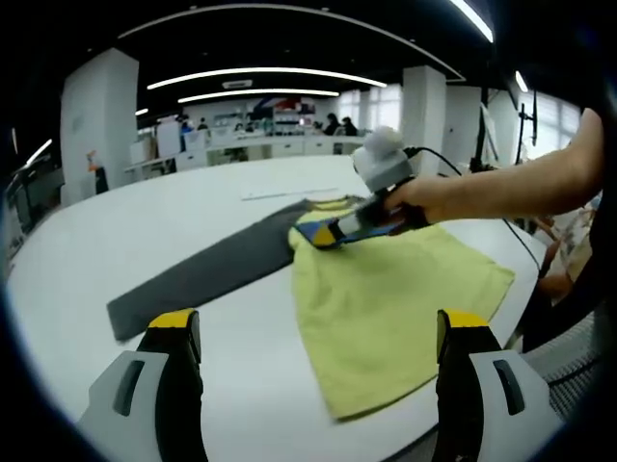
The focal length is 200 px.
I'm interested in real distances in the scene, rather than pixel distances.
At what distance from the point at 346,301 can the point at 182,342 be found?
0.632 ft

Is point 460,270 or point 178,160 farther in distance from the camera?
point 178,160

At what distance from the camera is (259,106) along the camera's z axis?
5.443 m

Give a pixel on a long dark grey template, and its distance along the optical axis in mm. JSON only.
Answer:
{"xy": [202, 274], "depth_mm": 256}

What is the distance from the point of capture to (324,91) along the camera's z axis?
18.132 ft

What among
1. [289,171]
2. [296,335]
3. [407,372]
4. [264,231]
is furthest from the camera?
[289,171]

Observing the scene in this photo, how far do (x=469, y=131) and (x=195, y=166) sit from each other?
17.362 feet

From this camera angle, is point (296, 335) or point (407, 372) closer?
point (407, 372)

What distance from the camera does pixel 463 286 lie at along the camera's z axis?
0.241 metres

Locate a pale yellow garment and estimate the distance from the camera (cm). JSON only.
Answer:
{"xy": [386, 298], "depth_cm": 23.2}

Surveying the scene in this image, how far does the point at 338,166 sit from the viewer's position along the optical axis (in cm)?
93.0

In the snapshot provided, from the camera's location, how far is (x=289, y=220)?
0.403 m

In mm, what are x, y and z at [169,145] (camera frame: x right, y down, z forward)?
(-1700, -921, 1767)

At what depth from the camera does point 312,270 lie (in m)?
0.268

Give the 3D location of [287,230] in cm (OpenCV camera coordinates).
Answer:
(-5.3, 0.8, 37.1)

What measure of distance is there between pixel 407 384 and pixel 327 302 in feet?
0.428

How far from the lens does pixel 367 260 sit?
0.988ft

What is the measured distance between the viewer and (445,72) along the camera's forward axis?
298.5 cm

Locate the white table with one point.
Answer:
(116, 220)

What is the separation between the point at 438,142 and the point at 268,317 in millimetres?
4905
